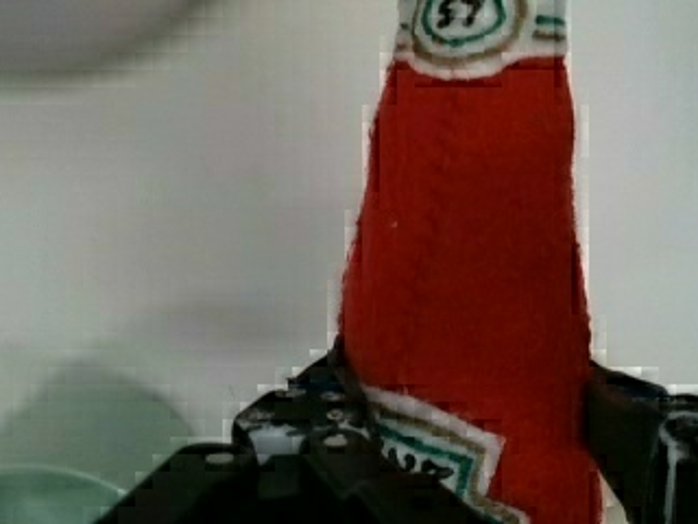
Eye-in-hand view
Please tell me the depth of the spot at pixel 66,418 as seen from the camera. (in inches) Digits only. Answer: 11.9
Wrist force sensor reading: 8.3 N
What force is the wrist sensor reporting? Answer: The wrist sensor is reporting 8.3 N.
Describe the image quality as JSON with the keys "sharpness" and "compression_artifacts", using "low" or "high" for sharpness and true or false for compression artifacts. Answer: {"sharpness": "low", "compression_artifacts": true}
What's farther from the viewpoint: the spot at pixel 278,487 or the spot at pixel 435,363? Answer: spot at pixel 435,363
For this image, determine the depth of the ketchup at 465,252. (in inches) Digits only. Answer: 5.5
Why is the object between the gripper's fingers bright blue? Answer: It isn't blue; the object between the fingers is mostly red.
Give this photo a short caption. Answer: Red plush bottle between black gripper fingers
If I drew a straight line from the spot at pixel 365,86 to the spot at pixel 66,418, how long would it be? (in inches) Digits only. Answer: 8.0
